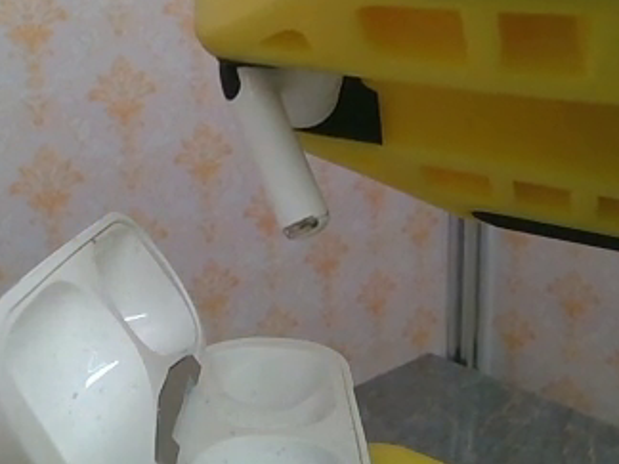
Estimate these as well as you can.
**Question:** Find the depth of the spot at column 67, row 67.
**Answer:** 55.1 cm

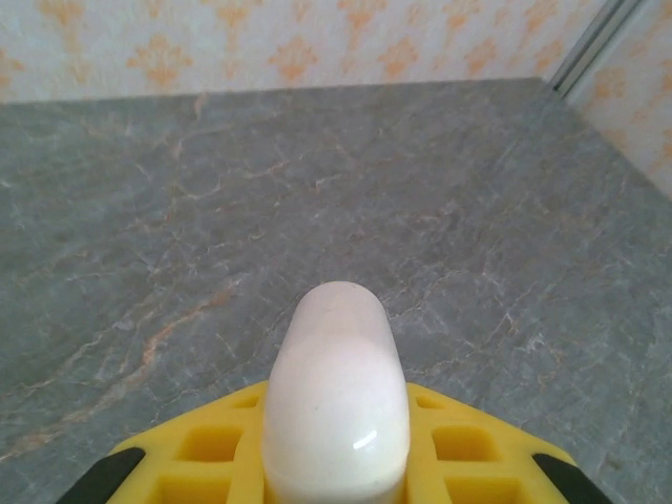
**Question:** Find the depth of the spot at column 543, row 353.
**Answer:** 35.4 cm

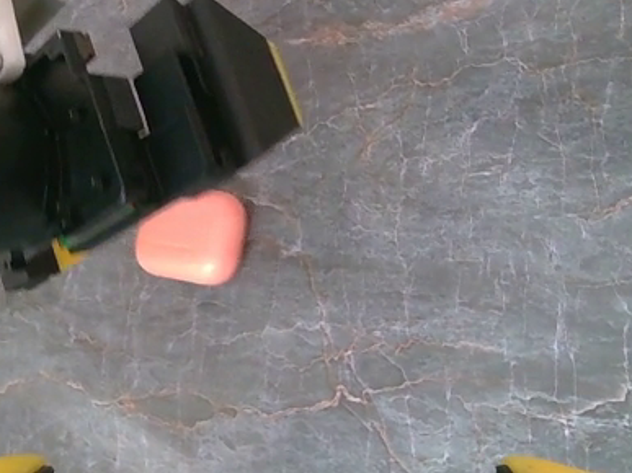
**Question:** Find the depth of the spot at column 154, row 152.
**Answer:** 19.6 cm

